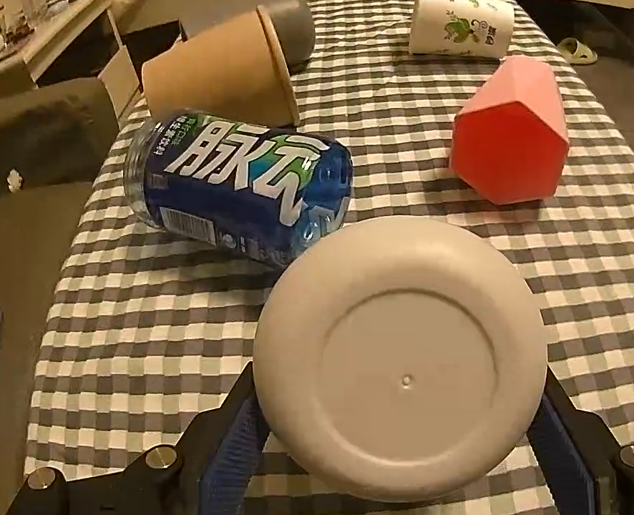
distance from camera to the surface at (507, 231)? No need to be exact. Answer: 225 millimeters.
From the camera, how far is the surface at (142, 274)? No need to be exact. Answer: 243 millimeters.
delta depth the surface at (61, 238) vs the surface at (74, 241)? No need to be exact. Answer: 314 millimeters.
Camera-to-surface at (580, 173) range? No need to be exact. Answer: 242 millimeters.
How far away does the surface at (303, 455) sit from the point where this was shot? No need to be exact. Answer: 90 millimeters.
